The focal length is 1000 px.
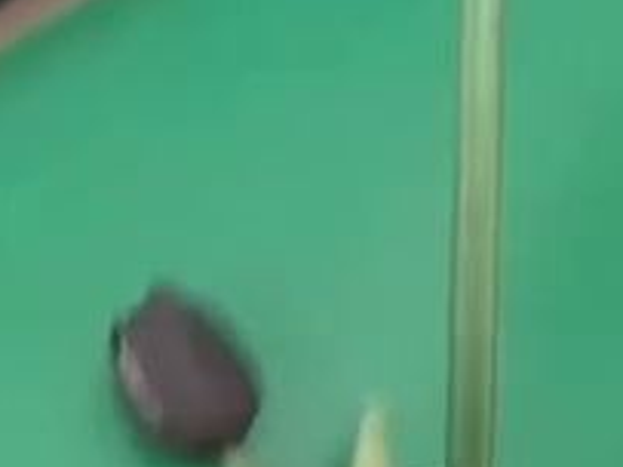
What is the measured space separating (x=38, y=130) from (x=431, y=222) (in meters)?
0.124

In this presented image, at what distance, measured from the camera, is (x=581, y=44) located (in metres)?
0.370

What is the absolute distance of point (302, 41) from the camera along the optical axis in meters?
0.345

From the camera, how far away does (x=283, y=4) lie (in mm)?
351

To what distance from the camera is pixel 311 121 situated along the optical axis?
32.9cm

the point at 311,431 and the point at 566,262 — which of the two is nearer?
the point at 311,431

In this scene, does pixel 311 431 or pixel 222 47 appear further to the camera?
pixel 222 47

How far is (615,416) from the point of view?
29.8 centimetres

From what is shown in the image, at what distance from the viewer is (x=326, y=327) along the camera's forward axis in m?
0.294

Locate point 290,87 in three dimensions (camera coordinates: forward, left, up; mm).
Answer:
(334, 7, 47)

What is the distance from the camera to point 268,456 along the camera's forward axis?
0.271 metres

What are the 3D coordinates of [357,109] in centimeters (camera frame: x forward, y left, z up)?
(33.5, -1.6, 4.0)

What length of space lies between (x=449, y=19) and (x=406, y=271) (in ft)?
0.342

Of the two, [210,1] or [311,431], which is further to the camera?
[210,1]

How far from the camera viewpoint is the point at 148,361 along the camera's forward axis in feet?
0.849

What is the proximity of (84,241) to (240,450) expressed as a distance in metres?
0.077

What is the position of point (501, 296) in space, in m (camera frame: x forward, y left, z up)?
(0.311, -0.060, -0.020)

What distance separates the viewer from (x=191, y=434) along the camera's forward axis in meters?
0.257

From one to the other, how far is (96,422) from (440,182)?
13.5 cm

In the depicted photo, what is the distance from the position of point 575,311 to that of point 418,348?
0.182 feet

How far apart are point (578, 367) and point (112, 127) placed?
0.162m
